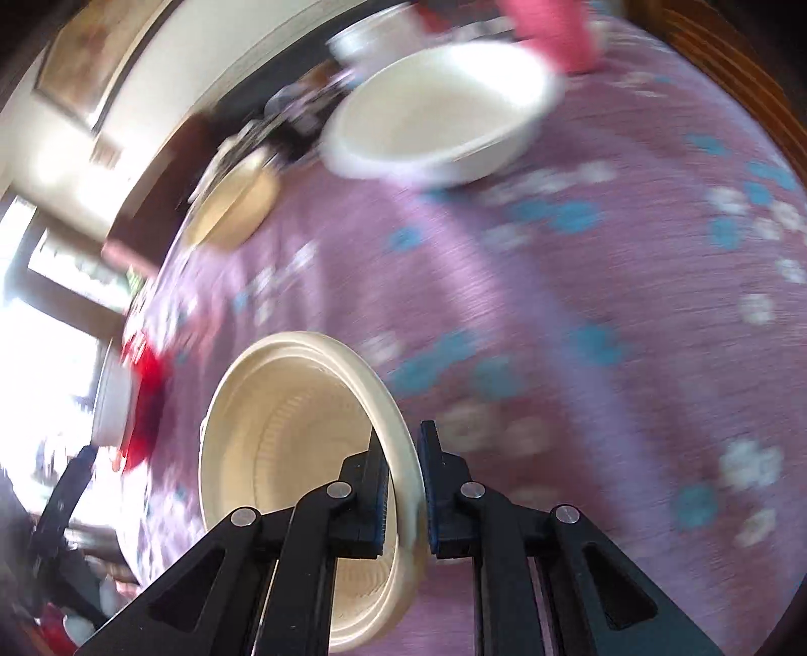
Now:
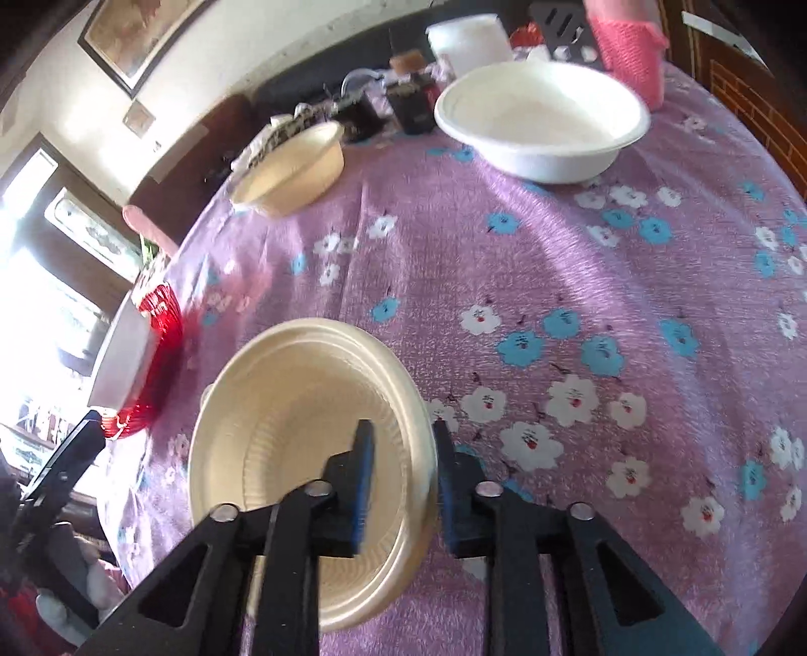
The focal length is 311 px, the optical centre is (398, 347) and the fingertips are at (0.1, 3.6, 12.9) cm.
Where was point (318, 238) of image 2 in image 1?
[256, 273]
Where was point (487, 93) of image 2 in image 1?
[385, 100]
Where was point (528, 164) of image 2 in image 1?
[425, 173]
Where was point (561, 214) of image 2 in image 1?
[459, 222]
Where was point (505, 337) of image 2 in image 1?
[403, 363]
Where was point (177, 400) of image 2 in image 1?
[165, 434]
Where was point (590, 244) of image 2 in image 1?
[489, 252]
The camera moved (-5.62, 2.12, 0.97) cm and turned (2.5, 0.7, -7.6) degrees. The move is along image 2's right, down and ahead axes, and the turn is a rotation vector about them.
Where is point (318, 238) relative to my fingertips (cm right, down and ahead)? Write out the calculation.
In image 1: (256, 273)
Lens distortion: too large to triangulate
Depth ~ 25.2 cm
Right of the camera ~ -7.0 cm
Down from the camera ~ -9.5 cm
From the fingertips = (right, down, depth) - fingertips = (-7.0, -9.5, 25.2) - (0.1, 3.6, 12.9) = (-7.1, -13.1, 12.3) cm
If I closed now, would that point be between the fingertips? no
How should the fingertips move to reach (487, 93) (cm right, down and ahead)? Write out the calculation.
In image 1: (385, 100)
Lens distortion: too large to triangulate
Depth ~ 18.4 cm
Right of the camera ~ 7.4 cm
Down from the camera ~ -21.1 cm
From the fingertips = (right, down, depth) - fingertips = (7.4, -21.1, 18.4) - (0.1, 3.6, 12.9) = (7.3, -24.7, 5.5) cm
If I closed now, would that point be between the fingertips? no
